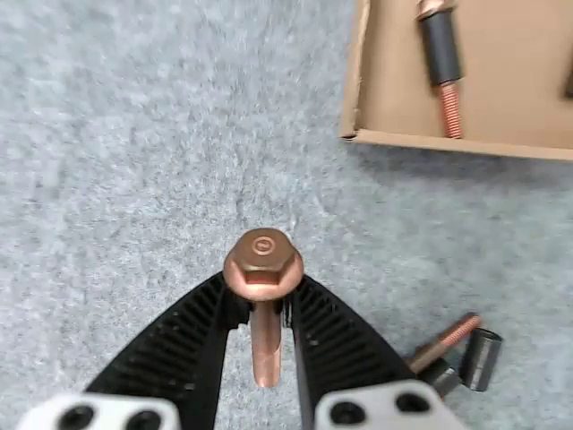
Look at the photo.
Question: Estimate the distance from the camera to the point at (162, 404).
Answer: 2.9 inches

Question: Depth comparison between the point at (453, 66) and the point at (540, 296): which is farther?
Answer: the point at (540, 296)

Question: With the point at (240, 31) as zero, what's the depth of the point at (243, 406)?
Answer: 1.4 inches

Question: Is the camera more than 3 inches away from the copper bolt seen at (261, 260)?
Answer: yep

